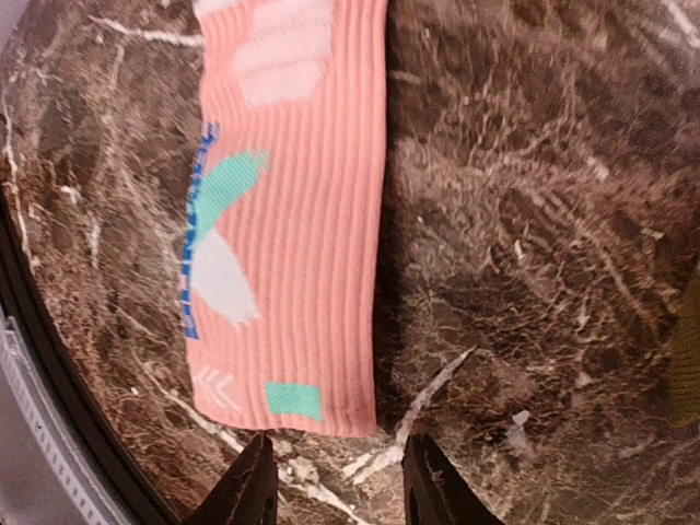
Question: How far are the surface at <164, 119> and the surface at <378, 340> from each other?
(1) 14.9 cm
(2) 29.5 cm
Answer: 1

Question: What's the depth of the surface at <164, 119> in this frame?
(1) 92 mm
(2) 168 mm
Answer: 2

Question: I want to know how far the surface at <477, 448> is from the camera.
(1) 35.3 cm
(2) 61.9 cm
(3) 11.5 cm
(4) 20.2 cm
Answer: 3

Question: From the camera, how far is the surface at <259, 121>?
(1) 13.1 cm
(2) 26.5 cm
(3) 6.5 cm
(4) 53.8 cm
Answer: 1

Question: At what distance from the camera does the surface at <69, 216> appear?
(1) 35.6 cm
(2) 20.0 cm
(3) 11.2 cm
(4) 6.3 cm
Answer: 2

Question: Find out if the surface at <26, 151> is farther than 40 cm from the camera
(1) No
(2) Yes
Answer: 1

